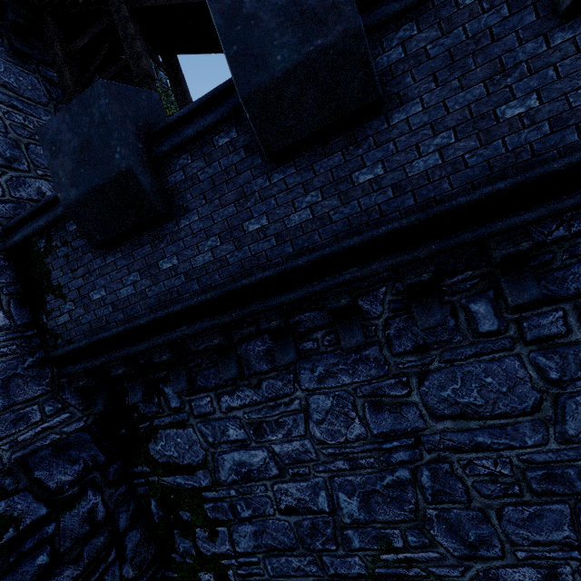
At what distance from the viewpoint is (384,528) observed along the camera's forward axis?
4.23 metres

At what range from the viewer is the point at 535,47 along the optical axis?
2770 millimetres

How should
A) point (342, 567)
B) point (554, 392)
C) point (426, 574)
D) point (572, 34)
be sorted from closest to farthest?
1. point (572, 34)
2. point (554, 392)
3. point (426, 574)
4. point (342, 567)

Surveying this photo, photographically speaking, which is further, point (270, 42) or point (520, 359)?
point (520, 359)

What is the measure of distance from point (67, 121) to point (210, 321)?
3306 mm

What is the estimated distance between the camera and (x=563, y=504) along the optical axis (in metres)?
3.53

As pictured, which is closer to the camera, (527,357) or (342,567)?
(527,357)

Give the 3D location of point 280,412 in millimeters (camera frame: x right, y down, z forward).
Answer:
(-163, 1911, 4547)

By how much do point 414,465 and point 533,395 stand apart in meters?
1.75

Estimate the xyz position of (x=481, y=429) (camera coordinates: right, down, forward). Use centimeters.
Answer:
(244, 178, 371)

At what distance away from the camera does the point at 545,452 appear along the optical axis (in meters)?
3.53

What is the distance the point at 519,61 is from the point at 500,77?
194 millimetres

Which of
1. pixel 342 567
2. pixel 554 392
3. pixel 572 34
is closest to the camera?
pixel 572 34

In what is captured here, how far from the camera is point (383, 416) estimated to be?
407 cm

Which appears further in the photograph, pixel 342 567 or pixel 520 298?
pixel 342 567

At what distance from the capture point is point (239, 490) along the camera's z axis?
4.93m

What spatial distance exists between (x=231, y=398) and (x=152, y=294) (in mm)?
2093

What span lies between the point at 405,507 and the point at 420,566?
34.9 inches

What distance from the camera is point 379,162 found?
3.28 m

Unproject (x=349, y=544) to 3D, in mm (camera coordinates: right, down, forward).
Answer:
(906, 3866, 4426)

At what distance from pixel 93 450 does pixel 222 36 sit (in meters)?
6.86

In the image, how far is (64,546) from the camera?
4.43 metres

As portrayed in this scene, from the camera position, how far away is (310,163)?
3.51m
